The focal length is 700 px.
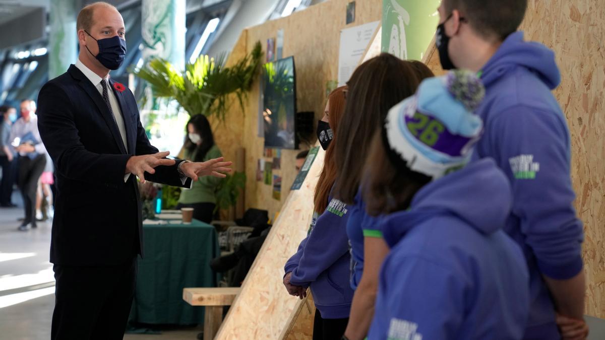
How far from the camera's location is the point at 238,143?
865 centimetres

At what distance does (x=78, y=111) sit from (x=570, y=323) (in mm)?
1754

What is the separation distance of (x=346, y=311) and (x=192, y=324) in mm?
3288

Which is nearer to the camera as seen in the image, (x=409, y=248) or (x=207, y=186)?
(x=409, y=248)

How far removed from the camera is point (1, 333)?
4977 millimetres

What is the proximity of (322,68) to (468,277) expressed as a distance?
214 inches

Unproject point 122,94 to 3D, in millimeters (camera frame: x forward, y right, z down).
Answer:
(2674, -689, -290)

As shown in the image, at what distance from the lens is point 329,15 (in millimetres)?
6262

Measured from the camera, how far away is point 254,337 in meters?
3.61

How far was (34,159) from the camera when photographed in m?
10.4

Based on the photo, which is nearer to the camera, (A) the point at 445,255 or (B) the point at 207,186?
(A) the point at 445,255

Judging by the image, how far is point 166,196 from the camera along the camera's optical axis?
7.48 metres

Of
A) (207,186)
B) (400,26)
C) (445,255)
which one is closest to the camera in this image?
(445,255)

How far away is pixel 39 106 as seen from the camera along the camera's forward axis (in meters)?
2.43

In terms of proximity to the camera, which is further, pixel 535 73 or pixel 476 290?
pixel 535 73

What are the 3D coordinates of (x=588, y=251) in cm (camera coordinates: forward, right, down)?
(243, 99, 28)

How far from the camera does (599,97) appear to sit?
241 cm

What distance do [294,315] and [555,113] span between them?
2135 mm

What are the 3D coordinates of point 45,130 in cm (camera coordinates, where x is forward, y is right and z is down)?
(241, -89, -14)

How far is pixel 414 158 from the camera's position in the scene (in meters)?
1.12

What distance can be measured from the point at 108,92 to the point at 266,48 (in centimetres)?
539

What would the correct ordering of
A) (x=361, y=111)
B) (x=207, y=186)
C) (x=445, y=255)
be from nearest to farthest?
1. (x=445, y=255)
2. (x=361, y=111)
3. (x=207, y=186)

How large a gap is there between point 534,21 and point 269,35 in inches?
213
